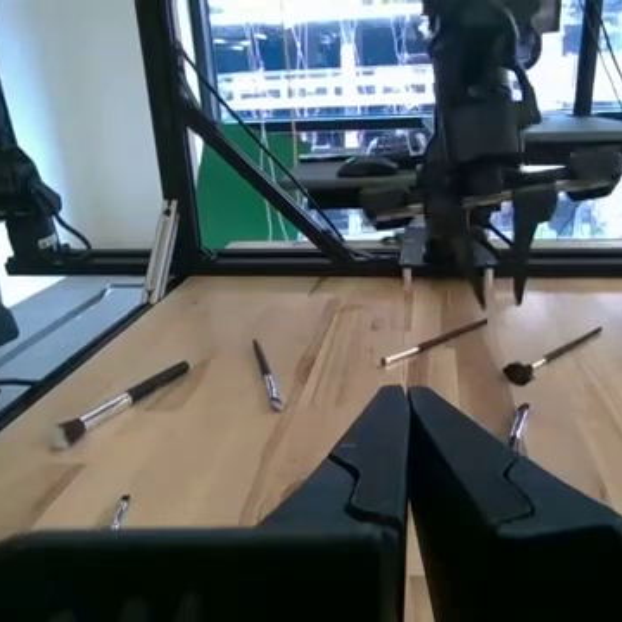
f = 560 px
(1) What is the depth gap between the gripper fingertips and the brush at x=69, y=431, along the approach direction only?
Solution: 25.9 centimeters.
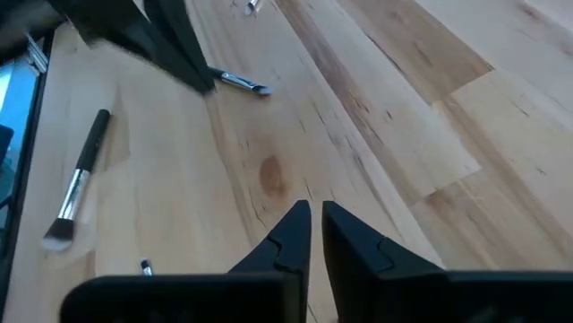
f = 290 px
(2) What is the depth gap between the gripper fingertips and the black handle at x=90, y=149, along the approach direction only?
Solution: 16.5 centimeters.
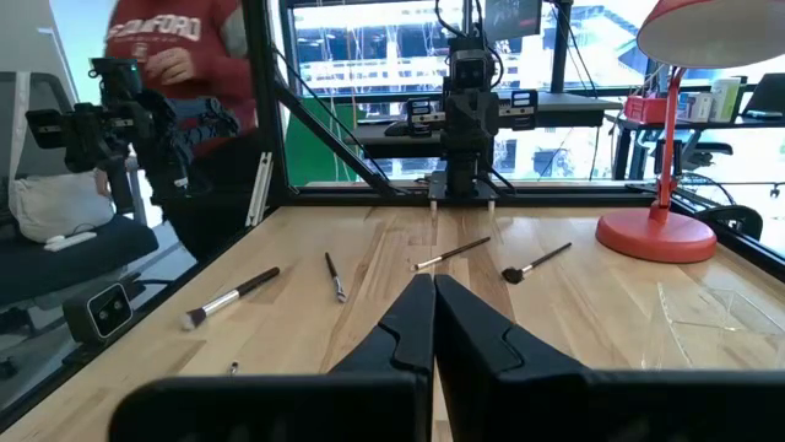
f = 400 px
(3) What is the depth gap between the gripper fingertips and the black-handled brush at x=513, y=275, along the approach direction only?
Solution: 34.2 centimeters.
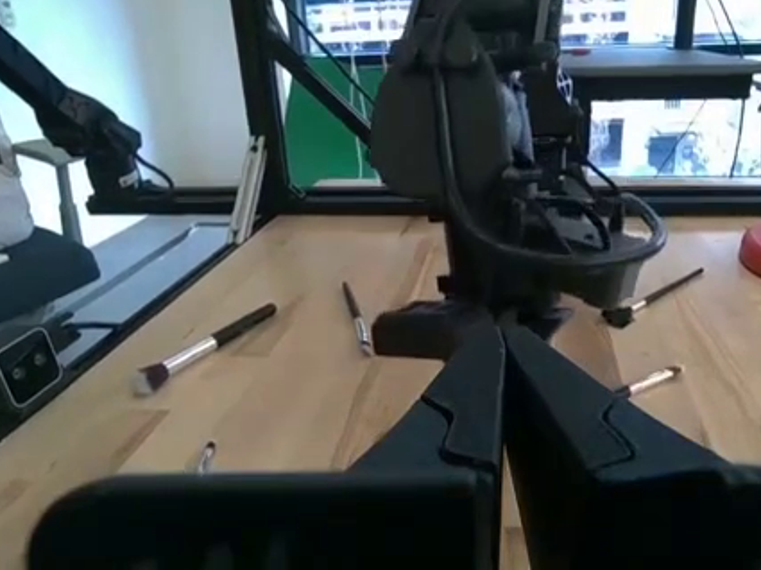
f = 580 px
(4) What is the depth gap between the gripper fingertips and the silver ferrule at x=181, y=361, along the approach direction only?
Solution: 28.3 centimeters.
